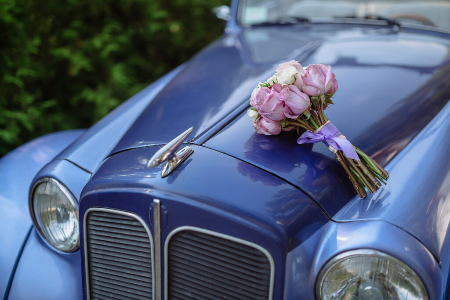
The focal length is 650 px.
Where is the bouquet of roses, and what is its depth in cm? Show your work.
Pixel: (306, 113)
Endpoints: (270, 77), (380, 186)
Apparent size = sqrt((380 - 270)^2 + (186 - 77)^2) = 155 px
True size ≈ 29.3 cm
Depth = focal length * true size / apparent size = 650 * 29.3 / 155 = 122.9 cm
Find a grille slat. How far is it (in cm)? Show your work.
Pixel: (212, 266)
Endpoints: (172, 254), (260, 280)
Apparent size = sqrt((260 - 172)^2 + (280 - 254)^2) = 92 px
True size ≈ 16.4 cm
Depth = focal length * true size / apparent size = 650 * 16.4 / 92 = 115.9 cm
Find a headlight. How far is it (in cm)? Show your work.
Pixel: (55, 214)
Endpoints: (41, 179), (70, 251)
Apparent size = sqrt((70 - 41)^2 + (251 - 179)^2) = 78 px
True size ≈ 16.3 cm
Depth = focal length * true size / apparent size = 650 * 16.3 / 78 = 135.8 cm
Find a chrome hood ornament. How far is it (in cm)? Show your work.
Pixel: (171, 154)
Endpoints: (149, 167), (193, 128)
Apparent size = sqrt((193 - 149)^2 + (167 - 128)^2) = 59 px
True size ≈ 11.0 cm
Depth = focal length * true size / apparent size = 650 * 11.0 / 59 = 121.2 cm
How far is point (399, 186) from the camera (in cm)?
120.9
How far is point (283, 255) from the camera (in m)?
1.121
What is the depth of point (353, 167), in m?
1.216
